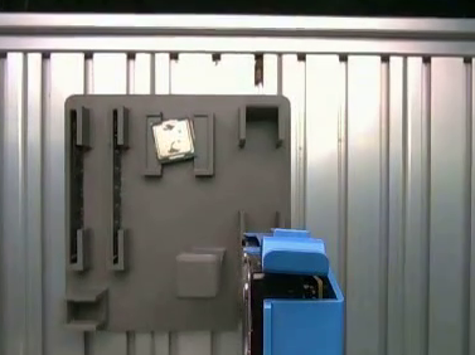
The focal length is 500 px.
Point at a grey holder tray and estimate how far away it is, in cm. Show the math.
Location: (156, 225)
Edges: (178, 96), (178, 329)
Apparent size = 329 - 96 = 233 px
Real size ≈ 21.5 cm
Depth = focal length · real size / apparent size = 500 · 21.5 / 233 = 46.1 cm
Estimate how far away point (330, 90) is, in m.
0.471
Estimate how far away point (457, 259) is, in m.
0.476
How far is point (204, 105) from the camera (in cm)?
45.8
